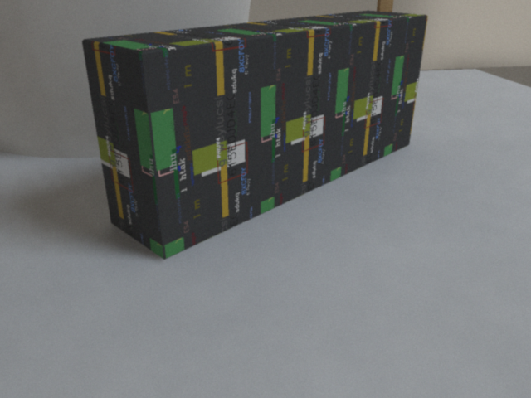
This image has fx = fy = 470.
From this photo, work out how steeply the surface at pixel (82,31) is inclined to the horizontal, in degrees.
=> 82°.
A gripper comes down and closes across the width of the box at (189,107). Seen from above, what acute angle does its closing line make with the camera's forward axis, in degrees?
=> 45°.
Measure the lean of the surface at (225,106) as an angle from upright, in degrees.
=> 0°.
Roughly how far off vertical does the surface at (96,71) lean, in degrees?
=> 0°.
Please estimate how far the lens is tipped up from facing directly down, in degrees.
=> 64°.
